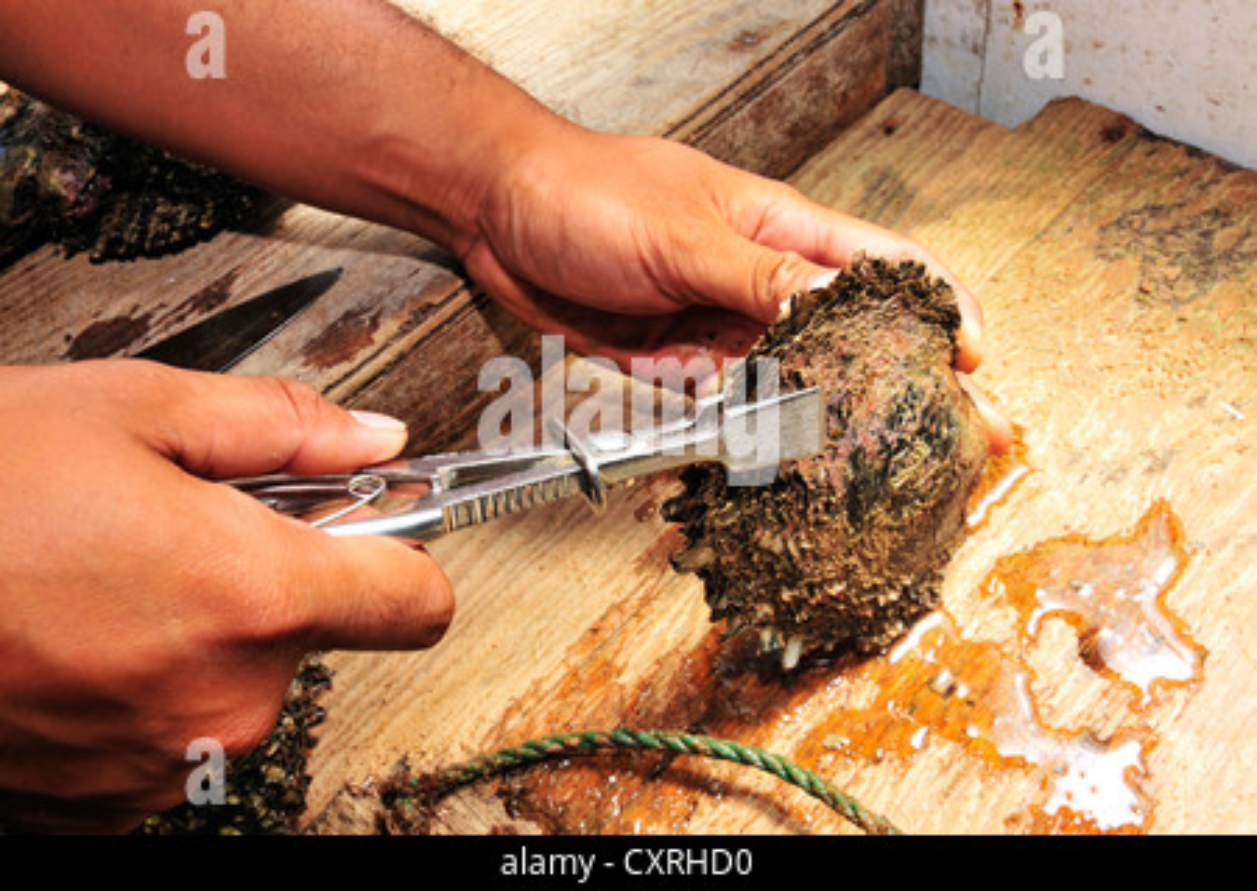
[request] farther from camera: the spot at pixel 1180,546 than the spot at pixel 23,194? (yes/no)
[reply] no
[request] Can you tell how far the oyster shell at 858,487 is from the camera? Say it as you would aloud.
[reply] forty-four centimetres
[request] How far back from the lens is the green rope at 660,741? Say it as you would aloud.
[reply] forty-five centimetres
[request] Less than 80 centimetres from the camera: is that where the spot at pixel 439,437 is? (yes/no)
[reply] yes
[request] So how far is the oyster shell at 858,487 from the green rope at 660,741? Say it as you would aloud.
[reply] eight centimetres
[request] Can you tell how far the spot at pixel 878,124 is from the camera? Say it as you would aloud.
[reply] sixty-one centimetres
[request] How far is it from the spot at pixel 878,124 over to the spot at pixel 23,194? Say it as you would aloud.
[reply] twenty-seven centimetres
